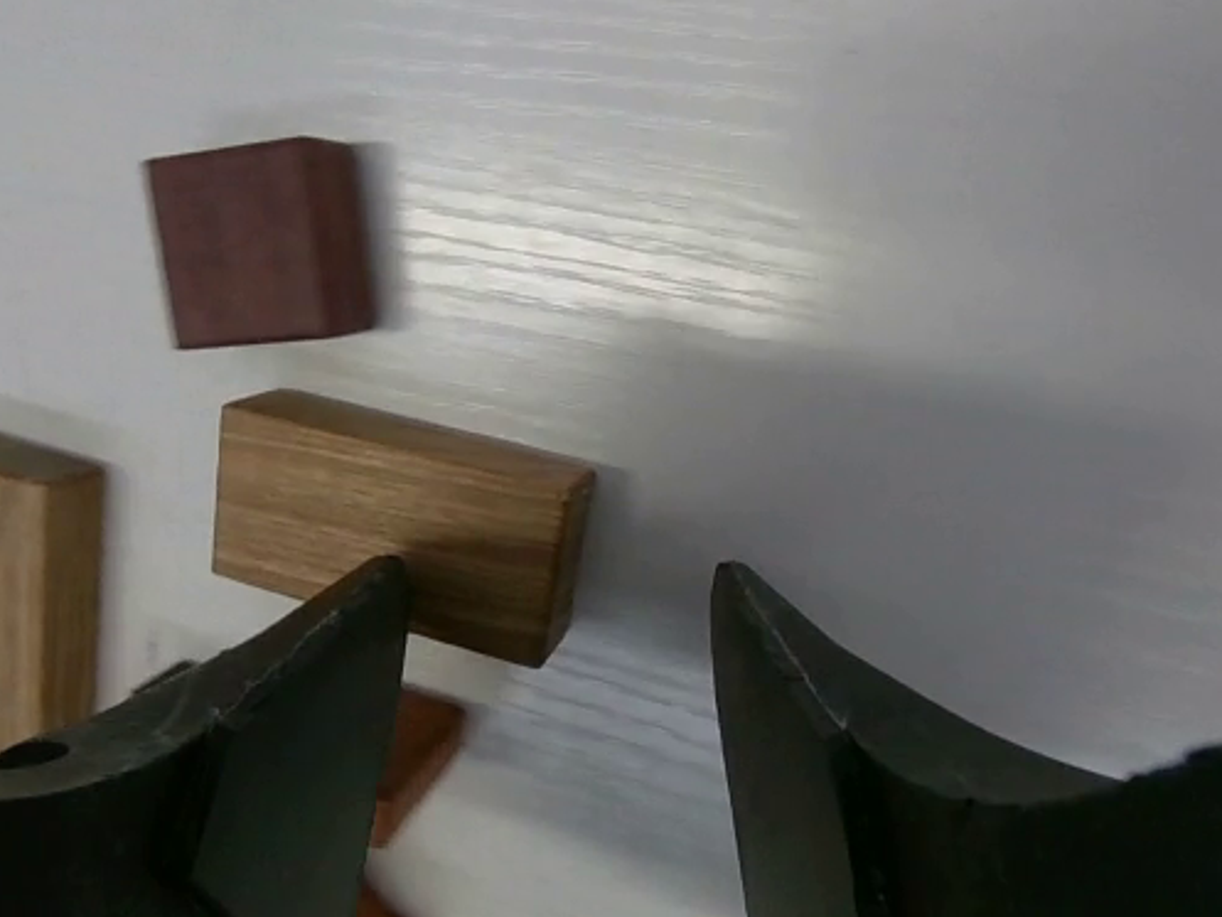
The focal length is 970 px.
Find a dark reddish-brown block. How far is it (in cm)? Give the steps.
Pixel: (264, 244)
Edges: (163, 257), (365, 230)
Size in pixels = sqrt((365 - 163)**2 + (257 - 230)**2) = 204 px
Real size ~ 3.2 cm
Depth = focal length * real size / size in pixels = 970 * 3.2 / 204 = 15.2 cm
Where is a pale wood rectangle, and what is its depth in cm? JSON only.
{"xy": [8, 517], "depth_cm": 16.9}
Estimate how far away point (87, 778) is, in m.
0.07
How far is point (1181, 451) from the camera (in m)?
0.13
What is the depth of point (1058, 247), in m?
0.13
